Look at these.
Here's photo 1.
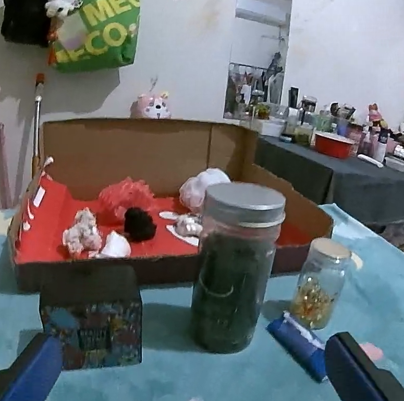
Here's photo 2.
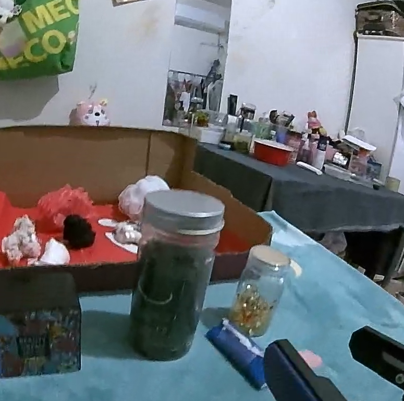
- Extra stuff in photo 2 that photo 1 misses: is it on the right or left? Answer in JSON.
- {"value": "right"}
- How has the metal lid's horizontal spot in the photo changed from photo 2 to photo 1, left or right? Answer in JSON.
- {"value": "right"}
